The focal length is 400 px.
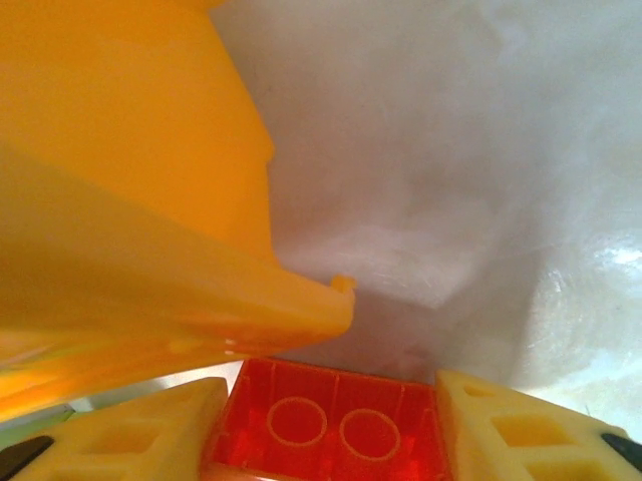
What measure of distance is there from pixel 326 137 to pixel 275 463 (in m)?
0.064

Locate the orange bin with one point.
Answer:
(130, 200)

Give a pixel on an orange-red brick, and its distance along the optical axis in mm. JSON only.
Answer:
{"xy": [331, 416], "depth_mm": 85}

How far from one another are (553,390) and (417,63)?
8.0 centimetres

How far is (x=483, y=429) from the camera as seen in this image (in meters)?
0.065

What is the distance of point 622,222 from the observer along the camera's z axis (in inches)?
2.92

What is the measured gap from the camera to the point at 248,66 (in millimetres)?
74

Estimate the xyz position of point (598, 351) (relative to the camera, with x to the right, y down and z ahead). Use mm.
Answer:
(61, 24, 86)

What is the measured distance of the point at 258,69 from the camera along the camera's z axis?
74 mm

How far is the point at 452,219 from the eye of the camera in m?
0.080

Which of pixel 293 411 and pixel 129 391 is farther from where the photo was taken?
pixel 129 391

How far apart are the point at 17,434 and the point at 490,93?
0.172 metres

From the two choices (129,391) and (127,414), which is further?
(129,391)

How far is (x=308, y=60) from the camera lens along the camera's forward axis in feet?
0.236

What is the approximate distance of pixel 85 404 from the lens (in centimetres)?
12.3

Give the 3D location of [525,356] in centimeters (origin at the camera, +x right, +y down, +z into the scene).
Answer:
(4.7, 2.6, 9.0)

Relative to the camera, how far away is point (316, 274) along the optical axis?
0.090 m

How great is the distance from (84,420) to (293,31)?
0.078 meters
